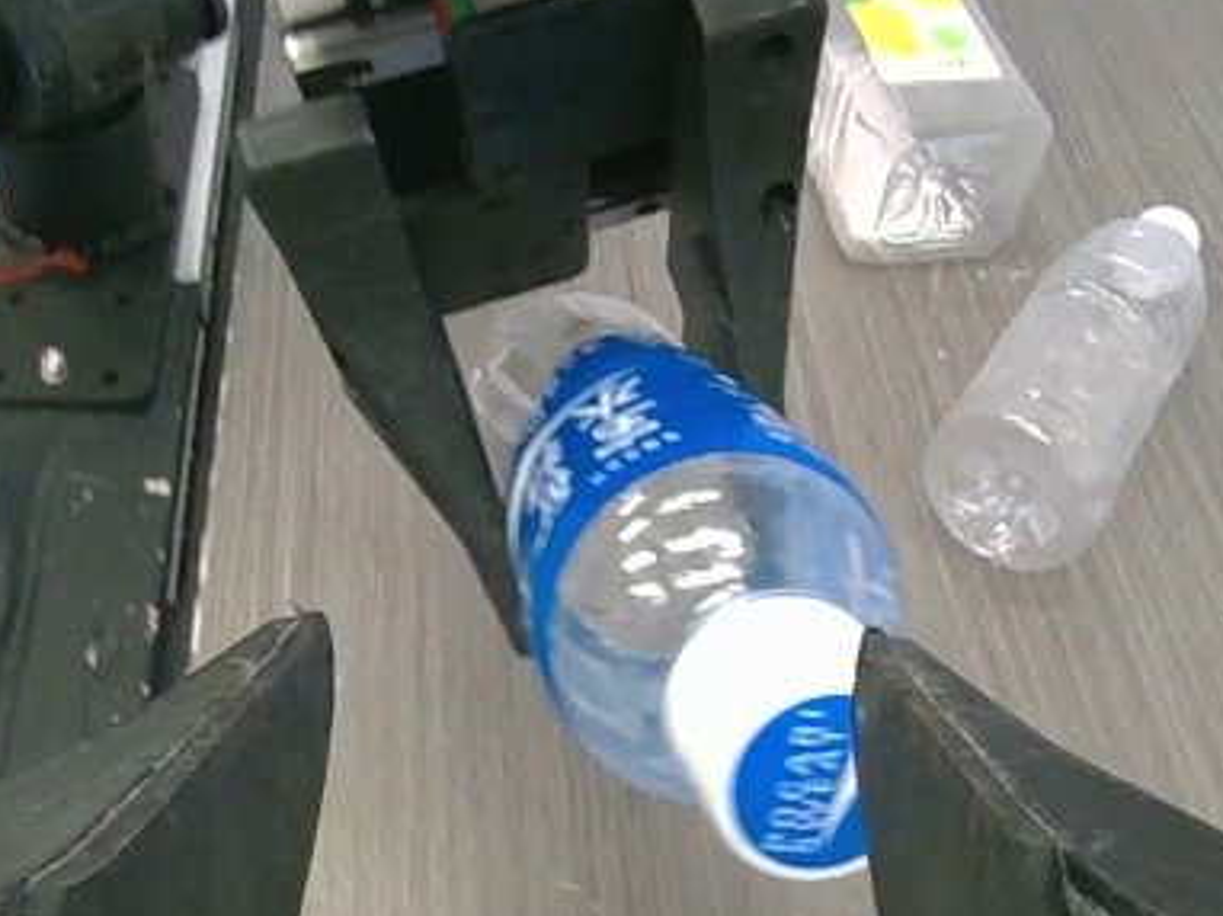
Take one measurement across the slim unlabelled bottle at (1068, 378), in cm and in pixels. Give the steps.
Actual span ~ 6.2 cm
Endpoints: (996, 342), (1154, 421)
Span in pixels = sqrt((1154 - 996)**2 + (421 - 342)**2) = 177 px
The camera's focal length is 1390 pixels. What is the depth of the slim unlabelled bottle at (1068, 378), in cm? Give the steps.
Depth = focal length * actual span / span in pixels = 1390 * 6.2 / 177 = 48.7 cm
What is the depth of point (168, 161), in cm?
57.4
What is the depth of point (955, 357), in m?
0.569
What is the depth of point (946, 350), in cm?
57.0
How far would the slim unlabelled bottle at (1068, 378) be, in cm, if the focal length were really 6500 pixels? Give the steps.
Depth = focal length * actual span / span in pixels = 6500 * 6.2 / 177 = 227.7 cm
